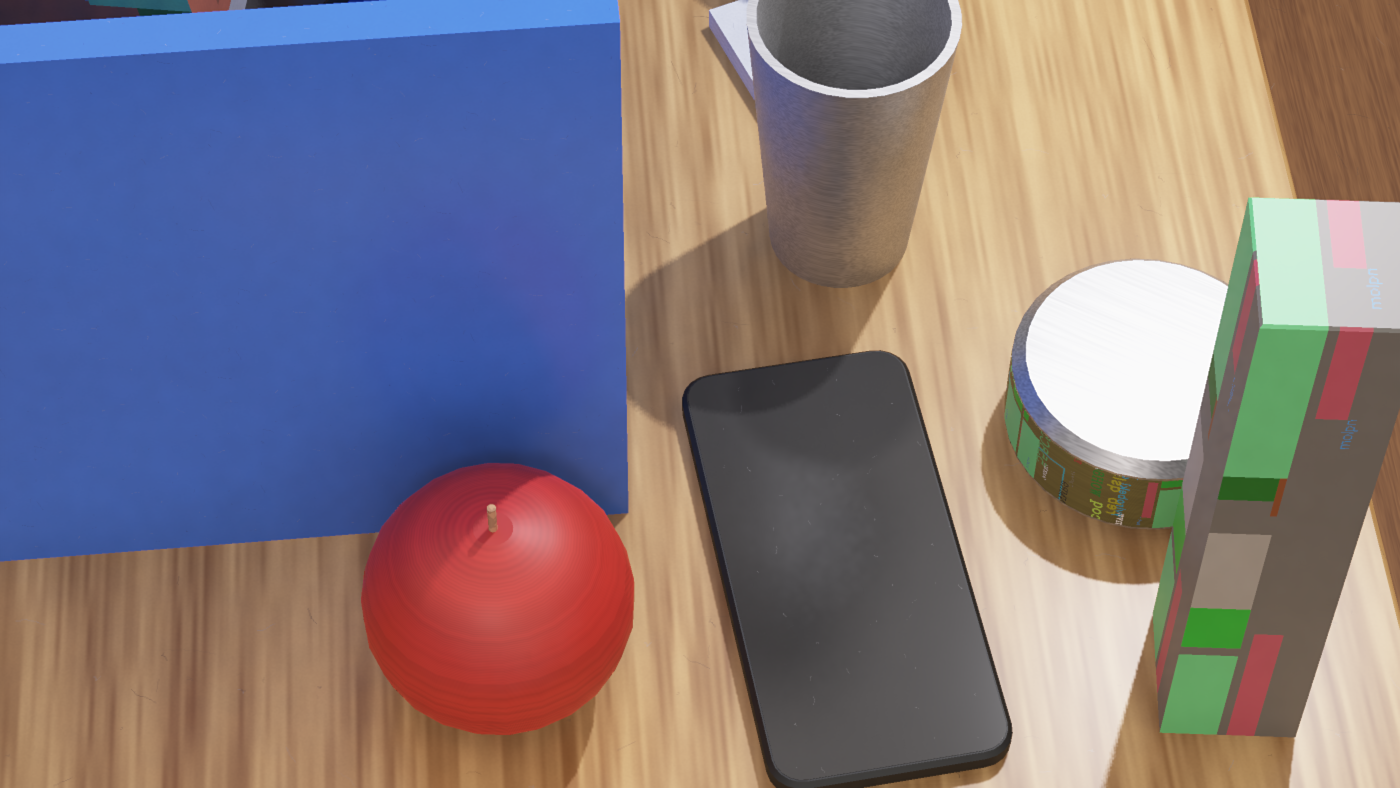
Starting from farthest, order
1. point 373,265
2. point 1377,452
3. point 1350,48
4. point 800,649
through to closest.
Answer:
point 1350,48
point 800,649
point 373,265
point 1377,452

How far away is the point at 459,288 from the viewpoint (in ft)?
2.87

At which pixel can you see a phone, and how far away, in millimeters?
(843, 574), 950 millimeters

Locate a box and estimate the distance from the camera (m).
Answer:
(1279, 464), 0.816 m

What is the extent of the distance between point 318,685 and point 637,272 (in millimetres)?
183

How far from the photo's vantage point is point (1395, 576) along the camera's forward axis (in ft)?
6.47

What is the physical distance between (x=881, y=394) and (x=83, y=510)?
249 mm

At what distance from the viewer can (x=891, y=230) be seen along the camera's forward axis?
39.62 inches

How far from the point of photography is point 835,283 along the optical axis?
3.360 ft

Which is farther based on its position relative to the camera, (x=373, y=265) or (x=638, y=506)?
(x=638, y=506)

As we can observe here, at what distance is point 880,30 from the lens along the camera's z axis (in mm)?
997

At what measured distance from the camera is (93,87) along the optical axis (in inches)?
31.34

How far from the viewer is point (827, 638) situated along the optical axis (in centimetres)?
93.7

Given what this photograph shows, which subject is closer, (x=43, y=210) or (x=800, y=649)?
(x=43, y=210)

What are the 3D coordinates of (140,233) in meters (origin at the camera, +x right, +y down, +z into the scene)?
(-0.150, -0.043, 0.843)

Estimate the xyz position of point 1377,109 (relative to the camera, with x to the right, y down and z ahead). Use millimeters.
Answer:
(474, -199, 2203)

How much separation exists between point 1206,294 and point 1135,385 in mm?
43

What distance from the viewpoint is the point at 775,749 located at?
91.4 centimetres

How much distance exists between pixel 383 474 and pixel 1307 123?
1371mm
